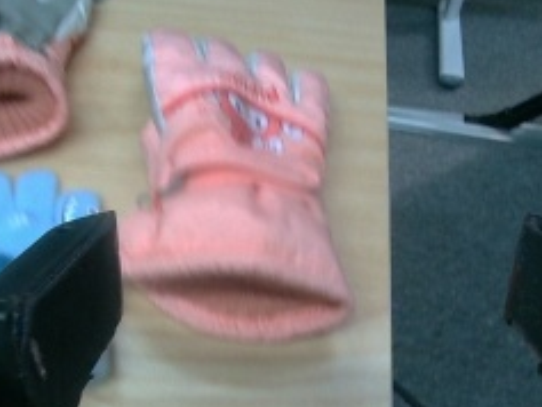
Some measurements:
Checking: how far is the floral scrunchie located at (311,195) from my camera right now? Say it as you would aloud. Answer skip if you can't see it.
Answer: skip
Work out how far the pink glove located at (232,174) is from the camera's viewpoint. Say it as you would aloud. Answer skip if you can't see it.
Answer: eight inches
